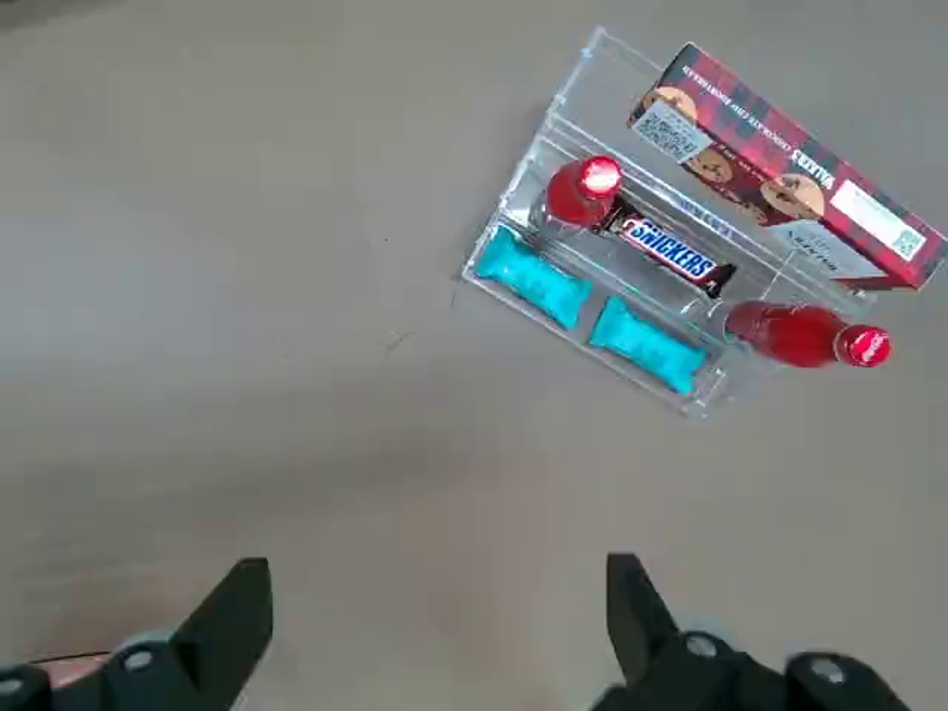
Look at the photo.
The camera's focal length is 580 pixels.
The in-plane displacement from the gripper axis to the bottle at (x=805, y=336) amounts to 26 centimeters to the right and 4 centimeters up.
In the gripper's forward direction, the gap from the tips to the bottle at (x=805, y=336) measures 29 centimeters.
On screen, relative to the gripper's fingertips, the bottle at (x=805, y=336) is higher.
